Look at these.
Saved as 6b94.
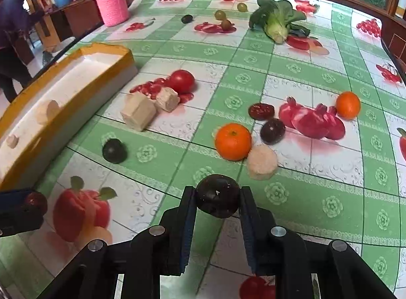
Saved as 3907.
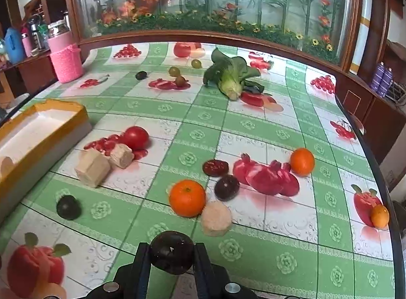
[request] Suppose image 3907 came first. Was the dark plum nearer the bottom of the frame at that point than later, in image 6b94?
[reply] Yes.
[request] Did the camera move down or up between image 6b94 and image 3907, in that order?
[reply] Up.
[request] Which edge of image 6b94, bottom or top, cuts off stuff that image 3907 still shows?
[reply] Top.
